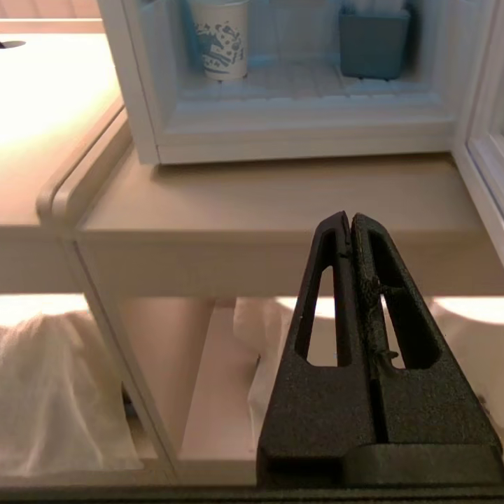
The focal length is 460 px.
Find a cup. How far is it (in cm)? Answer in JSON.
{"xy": [228, 37], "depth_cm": 53.4}
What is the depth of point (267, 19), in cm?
60.3
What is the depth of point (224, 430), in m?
0.794
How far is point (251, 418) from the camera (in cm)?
80.4
